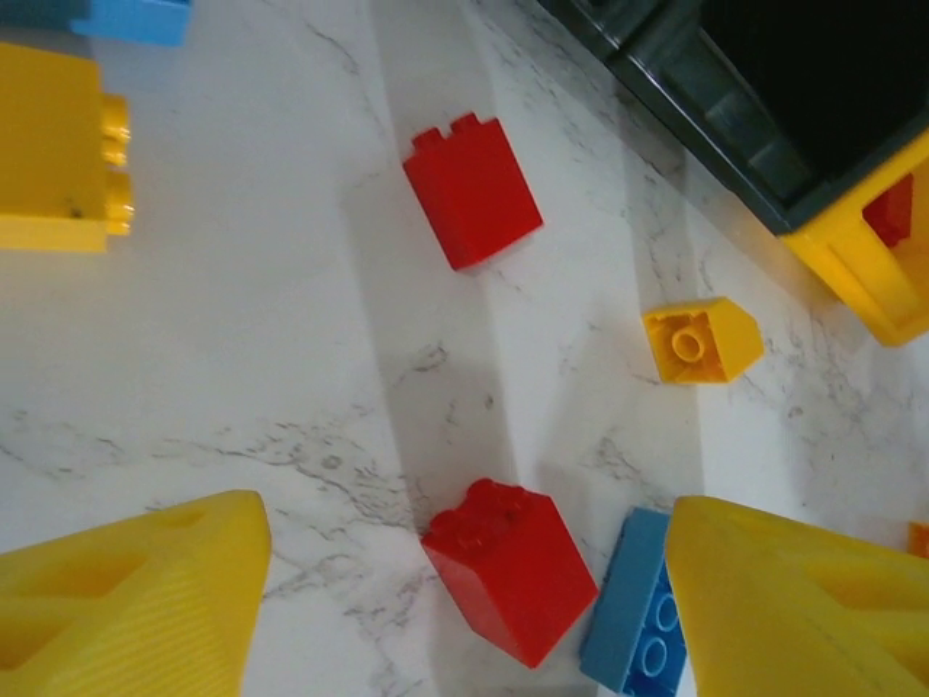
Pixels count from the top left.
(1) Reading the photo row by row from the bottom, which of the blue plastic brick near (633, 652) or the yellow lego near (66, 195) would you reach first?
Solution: the blue plastic brick
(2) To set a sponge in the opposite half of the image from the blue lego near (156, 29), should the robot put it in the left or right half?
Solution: right
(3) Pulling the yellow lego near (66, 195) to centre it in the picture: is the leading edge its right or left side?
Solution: right
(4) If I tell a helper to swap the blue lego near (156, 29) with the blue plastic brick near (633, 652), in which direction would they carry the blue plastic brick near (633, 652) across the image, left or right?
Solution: left
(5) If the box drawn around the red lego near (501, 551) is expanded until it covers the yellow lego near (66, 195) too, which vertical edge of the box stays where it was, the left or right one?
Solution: right
